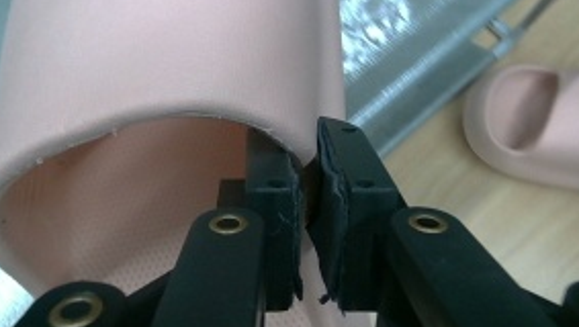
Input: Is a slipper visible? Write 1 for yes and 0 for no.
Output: 1
